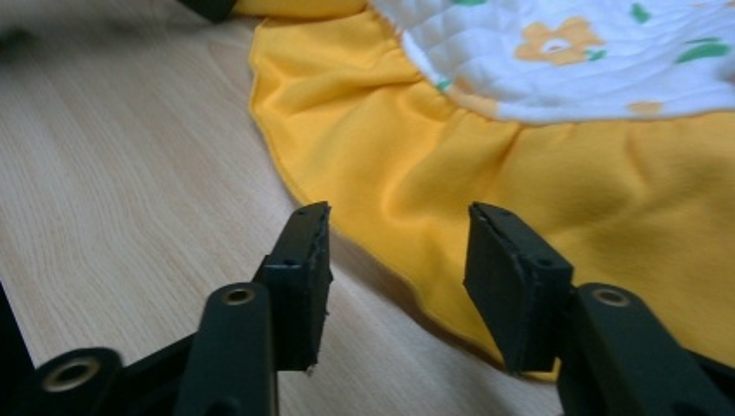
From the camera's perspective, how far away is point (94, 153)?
0.561ft

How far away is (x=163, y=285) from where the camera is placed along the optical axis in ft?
0.437

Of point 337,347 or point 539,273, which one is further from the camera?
point 337,347

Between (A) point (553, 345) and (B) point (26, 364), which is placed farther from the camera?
(B) point (26, 364)

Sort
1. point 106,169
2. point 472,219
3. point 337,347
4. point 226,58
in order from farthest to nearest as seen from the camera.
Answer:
point 226,58
point 106,169
point 337,347
point 472,219

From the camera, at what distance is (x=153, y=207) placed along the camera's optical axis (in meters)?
0.152

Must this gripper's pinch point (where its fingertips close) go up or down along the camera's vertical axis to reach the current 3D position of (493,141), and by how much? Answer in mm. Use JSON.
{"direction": "up", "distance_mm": 32}

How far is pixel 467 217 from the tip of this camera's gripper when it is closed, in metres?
0.034

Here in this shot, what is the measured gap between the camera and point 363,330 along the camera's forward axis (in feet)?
0.387

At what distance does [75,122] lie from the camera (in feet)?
0.601

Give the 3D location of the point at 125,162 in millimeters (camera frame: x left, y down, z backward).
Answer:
(107, -20, -166)

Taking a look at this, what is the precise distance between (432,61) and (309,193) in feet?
0.278

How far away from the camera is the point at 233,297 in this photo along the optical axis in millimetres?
68

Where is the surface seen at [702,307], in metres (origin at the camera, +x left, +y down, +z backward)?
(-0.100, 0.030, -0.111)

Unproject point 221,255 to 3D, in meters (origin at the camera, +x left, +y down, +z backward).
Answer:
(0.053, 0.018, -0.137)

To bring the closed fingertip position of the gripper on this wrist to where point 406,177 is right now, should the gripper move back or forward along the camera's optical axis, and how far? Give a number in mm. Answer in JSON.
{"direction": "forward", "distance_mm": 31}

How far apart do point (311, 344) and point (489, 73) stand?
0.440ft

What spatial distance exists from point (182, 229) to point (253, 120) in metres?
0.058

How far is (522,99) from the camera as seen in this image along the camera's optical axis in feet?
0.501

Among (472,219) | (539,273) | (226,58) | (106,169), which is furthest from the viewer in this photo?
(226,58)

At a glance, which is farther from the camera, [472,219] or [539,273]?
[472,219]

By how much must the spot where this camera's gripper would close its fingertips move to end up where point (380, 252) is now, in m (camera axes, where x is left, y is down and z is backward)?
(0.004, 0.009, -0.016)

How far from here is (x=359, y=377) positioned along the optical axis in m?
0.111

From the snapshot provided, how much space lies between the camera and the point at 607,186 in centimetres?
13.0

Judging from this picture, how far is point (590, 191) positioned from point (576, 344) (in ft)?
0.272

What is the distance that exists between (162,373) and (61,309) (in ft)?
0.337

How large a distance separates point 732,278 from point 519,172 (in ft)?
0.230
